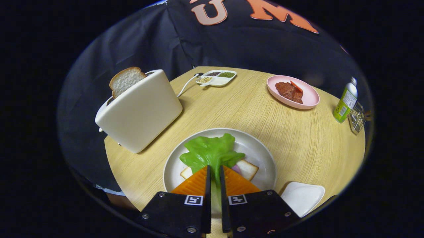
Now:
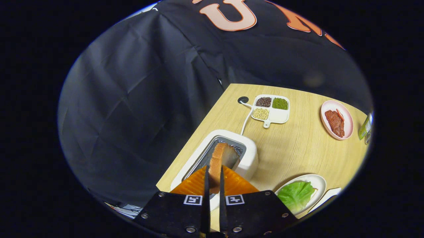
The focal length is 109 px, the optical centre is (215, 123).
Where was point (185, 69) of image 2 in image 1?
[166, 53]
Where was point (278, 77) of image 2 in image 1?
[242, 63]
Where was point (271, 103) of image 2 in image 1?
[218, 74]
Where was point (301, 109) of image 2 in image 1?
[247, 80]
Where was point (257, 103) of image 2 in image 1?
[206, 74]
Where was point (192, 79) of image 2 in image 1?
[170, 62]
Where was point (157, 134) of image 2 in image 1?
hidden
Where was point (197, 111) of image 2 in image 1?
hidden
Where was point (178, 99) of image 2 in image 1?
hidden
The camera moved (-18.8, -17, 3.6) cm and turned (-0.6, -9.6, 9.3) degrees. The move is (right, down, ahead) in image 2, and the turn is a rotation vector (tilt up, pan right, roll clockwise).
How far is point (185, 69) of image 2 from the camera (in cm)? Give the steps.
Match in image 1: (166, 53)
Lens distortion: too large to triangulate
Estimated depth ≈ 71.4 cm
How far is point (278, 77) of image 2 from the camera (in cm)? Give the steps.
Match in image 1: (242, 63)
Lens distortion: too large to triangulate
Estimated depth ≈ 52.2 cm
